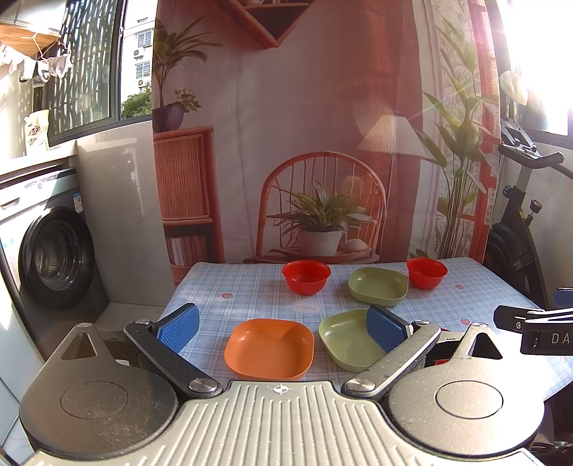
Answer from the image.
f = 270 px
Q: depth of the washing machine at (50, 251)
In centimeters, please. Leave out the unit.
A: 99.2
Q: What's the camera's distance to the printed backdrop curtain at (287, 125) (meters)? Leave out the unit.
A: 0.681
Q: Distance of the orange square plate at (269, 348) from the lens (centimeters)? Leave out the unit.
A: 43.7
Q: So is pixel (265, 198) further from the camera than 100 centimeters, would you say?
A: no
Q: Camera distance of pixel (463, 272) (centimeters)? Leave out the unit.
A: 62.5
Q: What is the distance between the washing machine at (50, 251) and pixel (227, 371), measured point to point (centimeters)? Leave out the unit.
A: 126.1
